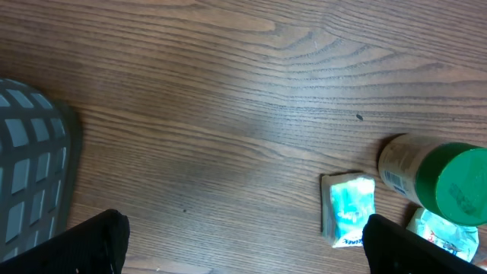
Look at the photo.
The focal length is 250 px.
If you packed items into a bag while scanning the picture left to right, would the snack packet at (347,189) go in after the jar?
no

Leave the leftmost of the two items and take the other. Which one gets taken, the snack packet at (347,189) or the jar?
the jar

